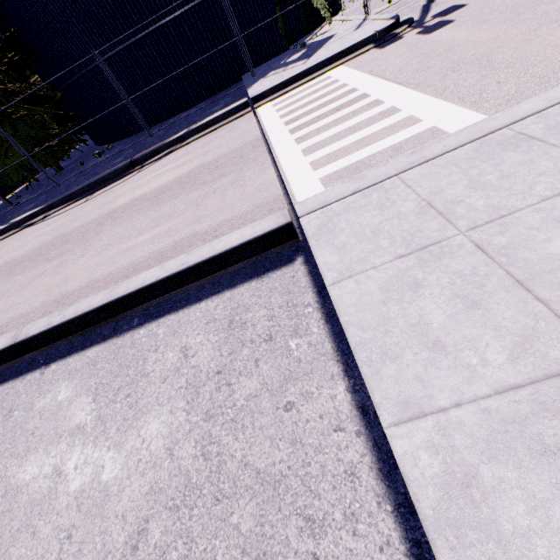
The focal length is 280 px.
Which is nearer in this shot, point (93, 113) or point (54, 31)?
point (54, 31)

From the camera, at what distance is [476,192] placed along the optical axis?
2664 millimetres

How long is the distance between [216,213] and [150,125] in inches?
480

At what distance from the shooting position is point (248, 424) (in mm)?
2504

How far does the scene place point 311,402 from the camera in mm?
2426

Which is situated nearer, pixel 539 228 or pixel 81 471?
pixel 539 228

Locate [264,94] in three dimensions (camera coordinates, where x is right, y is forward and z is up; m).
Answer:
(-0.50, 9.10, 6.02)

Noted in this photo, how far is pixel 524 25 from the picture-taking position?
212 inches

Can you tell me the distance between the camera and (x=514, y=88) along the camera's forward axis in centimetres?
408

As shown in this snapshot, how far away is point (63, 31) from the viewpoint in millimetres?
11609

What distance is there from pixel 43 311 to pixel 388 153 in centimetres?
657

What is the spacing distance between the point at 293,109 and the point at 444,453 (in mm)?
8092

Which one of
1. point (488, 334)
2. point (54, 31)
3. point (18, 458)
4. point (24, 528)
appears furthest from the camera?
point (54, 31)

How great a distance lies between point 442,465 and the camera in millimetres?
1484

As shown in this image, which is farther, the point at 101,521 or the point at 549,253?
the point at 101,521

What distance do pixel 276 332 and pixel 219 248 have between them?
1.42 metres

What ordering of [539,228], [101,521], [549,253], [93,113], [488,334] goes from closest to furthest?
[488,334] → [549,253] → [539,228] → [101,521] → [93,113]

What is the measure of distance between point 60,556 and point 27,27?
1868cm

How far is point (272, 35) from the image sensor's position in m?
12.6

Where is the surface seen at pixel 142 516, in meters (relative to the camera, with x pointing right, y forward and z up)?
(-1.13, 2.30, -1.95)

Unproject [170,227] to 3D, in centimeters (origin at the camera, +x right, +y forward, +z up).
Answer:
(-215, 547, 102)

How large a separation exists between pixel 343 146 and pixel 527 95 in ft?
8.31

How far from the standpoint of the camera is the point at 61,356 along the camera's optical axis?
4344 mm
